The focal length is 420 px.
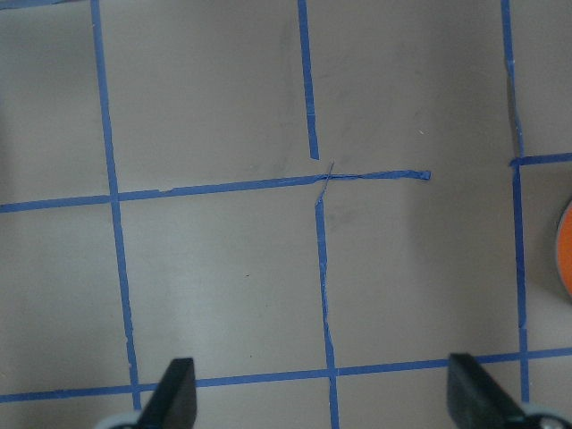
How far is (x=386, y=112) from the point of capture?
19.26 inches

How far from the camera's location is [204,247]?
502 millimetres

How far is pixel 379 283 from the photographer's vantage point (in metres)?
0.51

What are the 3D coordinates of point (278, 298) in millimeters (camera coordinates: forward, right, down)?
(507, -11, 100)

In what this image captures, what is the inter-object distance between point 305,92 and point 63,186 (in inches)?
12.21

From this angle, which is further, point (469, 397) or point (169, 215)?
point (169, 215)

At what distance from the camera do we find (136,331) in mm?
510

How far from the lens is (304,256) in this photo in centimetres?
50.3

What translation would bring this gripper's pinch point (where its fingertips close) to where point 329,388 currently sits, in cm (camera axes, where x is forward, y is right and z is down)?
(35.5, 4.0, 15.7)

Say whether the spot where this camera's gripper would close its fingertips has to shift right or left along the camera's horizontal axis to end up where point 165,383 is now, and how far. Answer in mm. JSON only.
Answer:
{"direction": "left", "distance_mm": 49}

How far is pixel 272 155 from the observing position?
49.3 centimetres

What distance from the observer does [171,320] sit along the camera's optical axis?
20.05 inches

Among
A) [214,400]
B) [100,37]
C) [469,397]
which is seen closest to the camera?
[469,397]

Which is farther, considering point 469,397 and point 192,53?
point 192,53

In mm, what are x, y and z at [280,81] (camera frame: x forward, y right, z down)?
(487, -8, -157)

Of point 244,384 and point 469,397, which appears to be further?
point 244,384

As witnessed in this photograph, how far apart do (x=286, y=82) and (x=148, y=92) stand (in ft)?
0.53

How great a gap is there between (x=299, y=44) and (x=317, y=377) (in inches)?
15.85

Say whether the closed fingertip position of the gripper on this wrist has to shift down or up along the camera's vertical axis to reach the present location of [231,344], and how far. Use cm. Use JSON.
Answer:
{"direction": "down", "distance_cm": 10.1}

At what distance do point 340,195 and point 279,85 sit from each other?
0.15m

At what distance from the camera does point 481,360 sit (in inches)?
20.19

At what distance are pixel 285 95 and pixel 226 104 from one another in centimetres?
7.0

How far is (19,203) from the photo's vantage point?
49.8 cm

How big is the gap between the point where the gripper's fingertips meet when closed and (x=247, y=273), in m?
0.35

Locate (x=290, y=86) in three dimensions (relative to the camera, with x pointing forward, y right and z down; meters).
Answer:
(0.487, 0.004, -0.152)

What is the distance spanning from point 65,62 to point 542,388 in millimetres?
701

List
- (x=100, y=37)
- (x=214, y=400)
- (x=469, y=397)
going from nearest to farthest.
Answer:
(x=469, y=397) → (x=100, y=37) → (x=214, y=400)
